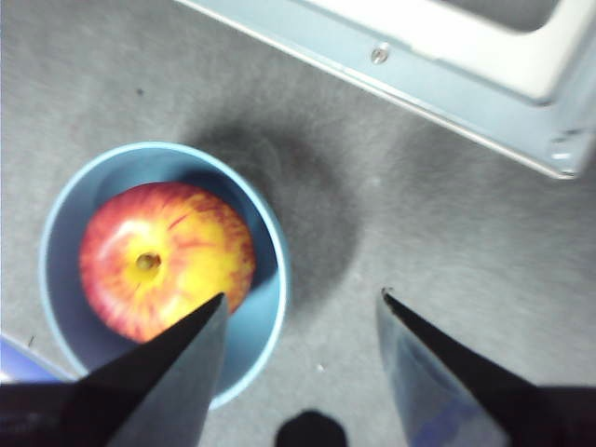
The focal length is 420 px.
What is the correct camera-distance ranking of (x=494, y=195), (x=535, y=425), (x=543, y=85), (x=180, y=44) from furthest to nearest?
(x=180, y=44) → (x=494, y=195) → (x=543, y=85) → (x=535, y=425)

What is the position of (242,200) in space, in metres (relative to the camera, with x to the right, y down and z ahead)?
(-0.033, -0.011, 0.222)

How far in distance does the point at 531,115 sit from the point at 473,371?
4.38 inches

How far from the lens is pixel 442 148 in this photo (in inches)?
8.18

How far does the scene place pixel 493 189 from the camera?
0.667ft

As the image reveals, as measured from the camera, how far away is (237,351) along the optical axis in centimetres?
20.5

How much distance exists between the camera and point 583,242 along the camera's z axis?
19.5cm

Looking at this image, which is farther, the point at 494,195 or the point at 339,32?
the point at 494,195

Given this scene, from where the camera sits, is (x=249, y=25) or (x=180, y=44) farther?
(x=180, y=44)

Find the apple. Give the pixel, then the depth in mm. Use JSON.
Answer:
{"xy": [167, 259], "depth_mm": 176}

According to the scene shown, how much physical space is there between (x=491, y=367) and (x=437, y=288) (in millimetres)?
127

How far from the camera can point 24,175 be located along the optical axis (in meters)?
0.269

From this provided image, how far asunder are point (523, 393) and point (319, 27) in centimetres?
15.4

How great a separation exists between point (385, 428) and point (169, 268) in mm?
143

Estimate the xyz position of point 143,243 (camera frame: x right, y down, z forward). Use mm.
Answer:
(-69, 9, 179)

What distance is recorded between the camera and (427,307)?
0.702ft

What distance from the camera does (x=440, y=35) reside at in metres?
0.164

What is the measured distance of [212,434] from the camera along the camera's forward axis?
0.821 feet
